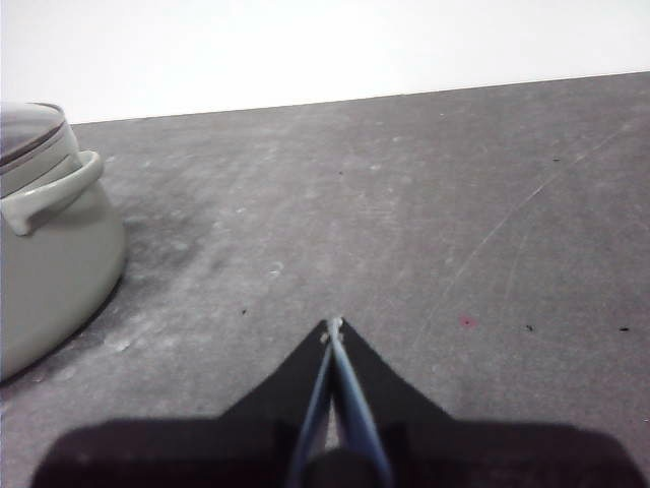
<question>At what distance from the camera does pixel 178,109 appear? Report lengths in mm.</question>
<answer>847 mm</answer>
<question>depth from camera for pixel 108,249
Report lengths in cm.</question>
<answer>35.1 cm</answer>
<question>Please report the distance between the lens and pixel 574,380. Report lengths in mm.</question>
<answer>250 mm</answer>
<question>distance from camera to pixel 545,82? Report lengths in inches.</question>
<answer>27.0 in</answer>
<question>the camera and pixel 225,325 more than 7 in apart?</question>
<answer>Yes</answer>
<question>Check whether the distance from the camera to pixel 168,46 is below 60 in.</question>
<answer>Yes</answer>
